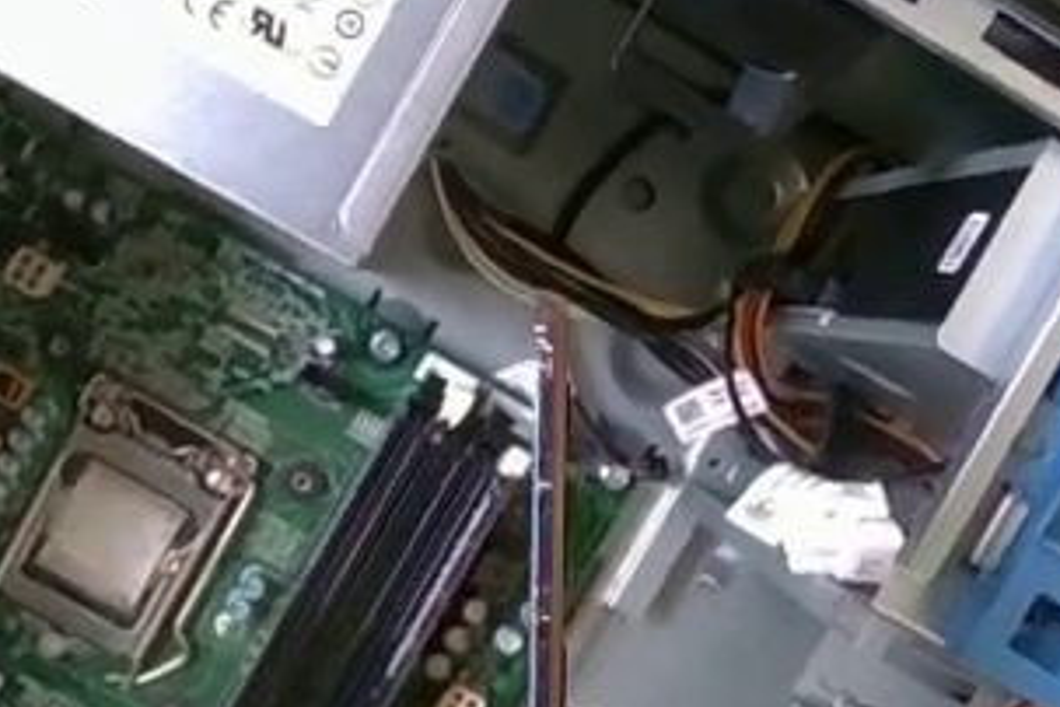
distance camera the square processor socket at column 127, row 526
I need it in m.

That's 0.373 m.

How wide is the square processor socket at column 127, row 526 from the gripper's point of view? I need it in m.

Looks like 0.051 m.

